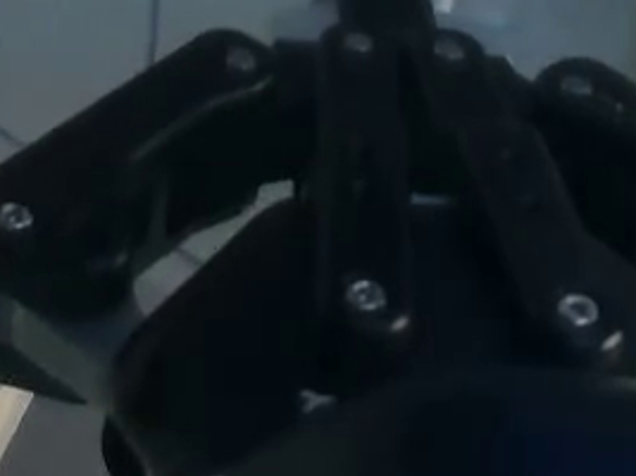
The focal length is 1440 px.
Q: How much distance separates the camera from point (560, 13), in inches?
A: The depth is 12.8 in.
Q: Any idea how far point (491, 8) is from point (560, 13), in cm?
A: Around 1.9 cm, point to point.
